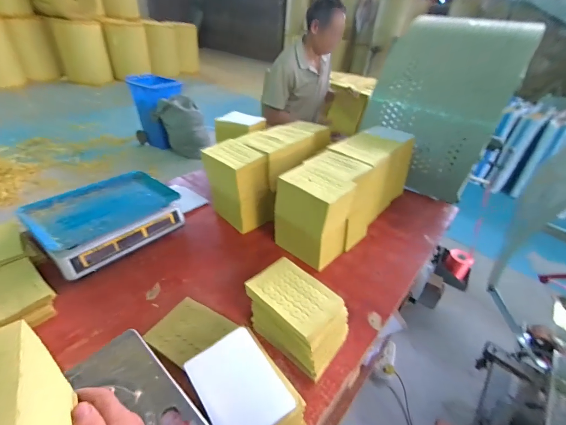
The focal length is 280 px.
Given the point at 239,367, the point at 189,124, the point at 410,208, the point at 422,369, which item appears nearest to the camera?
the point at 239,367

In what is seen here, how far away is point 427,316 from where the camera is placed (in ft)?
5.57

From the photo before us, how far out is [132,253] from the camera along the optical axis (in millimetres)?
755

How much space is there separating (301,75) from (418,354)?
1.63 m

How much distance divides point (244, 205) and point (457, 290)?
154.1cm

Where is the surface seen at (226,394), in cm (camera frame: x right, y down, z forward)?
(-8.6, 27.4, 42.3)

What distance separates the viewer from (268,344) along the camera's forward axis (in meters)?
0.57

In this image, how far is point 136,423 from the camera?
295 mm

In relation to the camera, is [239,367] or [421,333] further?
[421,333]

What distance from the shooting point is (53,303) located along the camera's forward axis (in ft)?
1.92

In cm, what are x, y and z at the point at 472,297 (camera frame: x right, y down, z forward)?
(108.5, 48.5, 160.3)

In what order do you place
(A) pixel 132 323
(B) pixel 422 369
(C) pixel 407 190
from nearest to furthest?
(A) pixel 132 323
(C) pixel 407 190
(B) pixel 422 369

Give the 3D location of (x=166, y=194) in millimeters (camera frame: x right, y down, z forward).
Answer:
(-336, -52, 809)

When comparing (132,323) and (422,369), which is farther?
(422,369)

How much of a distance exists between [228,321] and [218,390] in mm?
176

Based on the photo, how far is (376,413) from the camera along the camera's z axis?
1.25 m

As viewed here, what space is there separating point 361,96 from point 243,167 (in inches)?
38.99

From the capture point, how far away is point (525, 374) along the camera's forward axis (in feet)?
3.89

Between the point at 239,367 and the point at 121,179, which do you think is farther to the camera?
the point at 121,179

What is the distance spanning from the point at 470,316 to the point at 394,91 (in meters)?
1.37

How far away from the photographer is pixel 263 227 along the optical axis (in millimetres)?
870

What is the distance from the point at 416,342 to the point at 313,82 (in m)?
1.53

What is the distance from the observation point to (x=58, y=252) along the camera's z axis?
2.062 ft
